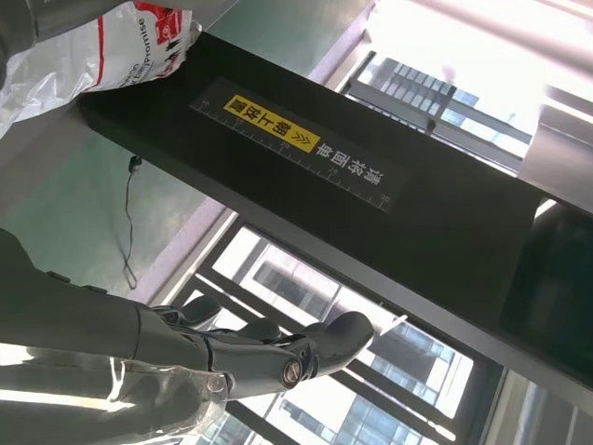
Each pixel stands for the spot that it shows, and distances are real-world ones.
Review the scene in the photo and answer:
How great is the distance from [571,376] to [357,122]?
10.12 inches

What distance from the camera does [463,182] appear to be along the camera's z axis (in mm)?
356

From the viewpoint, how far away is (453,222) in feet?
1.105

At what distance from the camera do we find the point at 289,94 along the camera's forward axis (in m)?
0.388

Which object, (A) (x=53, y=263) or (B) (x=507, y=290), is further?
(A) (x=53, y=263)

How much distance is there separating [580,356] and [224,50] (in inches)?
15.80

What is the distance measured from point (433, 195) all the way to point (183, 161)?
0.705 feet

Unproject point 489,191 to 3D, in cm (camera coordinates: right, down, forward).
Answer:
(16.4, -2.7, 35.4)

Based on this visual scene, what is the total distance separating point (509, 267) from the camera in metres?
0.322

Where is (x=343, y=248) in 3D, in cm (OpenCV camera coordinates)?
(3.7, 2.0, 31.8)

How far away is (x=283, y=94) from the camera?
1.270ft

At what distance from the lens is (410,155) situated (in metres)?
0.366

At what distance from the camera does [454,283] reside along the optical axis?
31.2 cm

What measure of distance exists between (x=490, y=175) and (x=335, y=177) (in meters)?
0.136

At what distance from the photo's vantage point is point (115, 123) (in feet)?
1.165

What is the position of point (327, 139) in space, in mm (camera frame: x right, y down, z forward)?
(27, -75, 367)

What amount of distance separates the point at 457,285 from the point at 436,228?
4.8cm

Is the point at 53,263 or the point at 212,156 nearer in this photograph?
the point at 212,156

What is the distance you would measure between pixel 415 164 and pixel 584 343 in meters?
0.183

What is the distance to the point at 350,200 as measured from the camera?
0.339m
